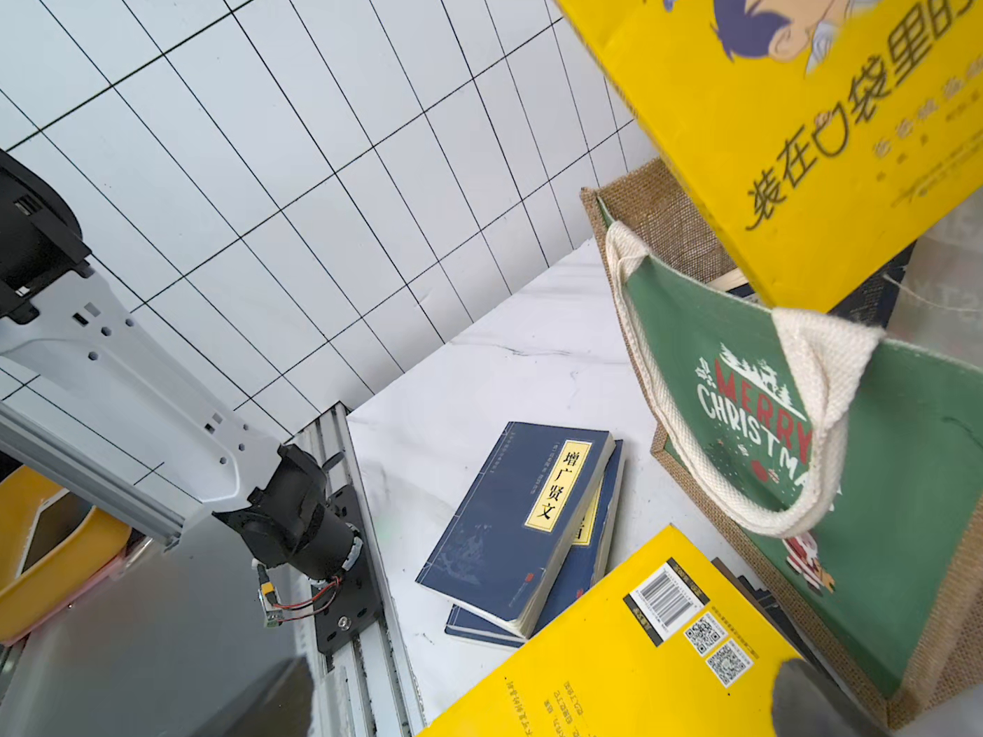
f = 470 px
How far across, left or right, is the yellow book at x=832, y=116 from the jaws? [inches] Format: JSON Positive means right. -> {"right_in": 4}
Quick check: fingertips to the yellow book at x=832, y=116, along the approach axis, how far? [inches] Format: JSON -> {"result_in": 5}
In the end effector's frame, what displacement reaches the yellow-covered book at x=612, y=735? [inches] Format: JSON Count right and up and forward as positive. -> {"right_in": 1, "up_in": -6, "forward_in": 3}
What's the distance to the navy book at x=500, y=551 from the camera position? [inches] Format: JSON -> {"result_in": 16}
